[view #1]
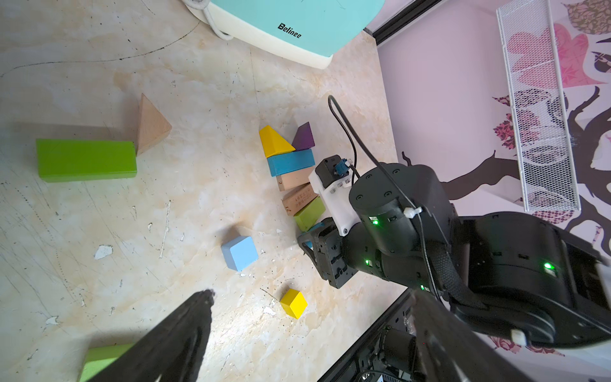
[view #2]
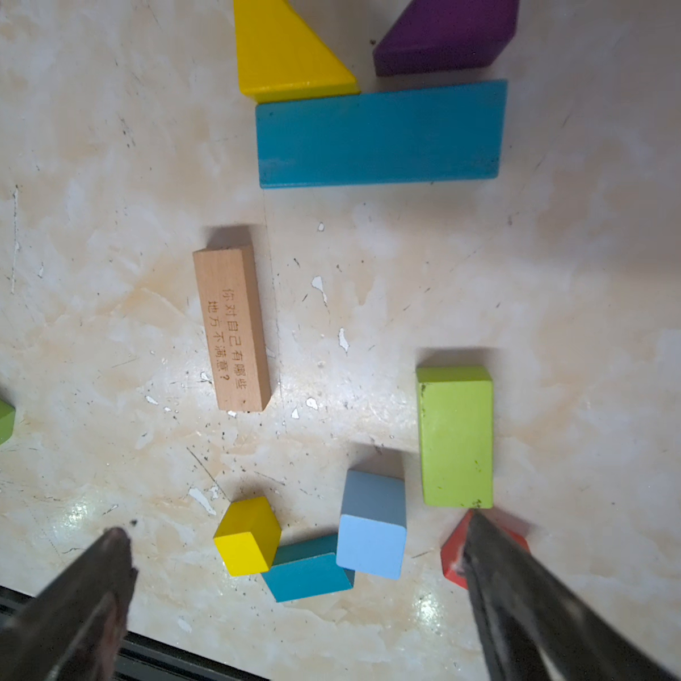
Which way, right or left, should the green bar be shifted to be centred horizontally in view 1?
right
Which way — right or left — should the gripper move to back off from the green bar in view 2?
left
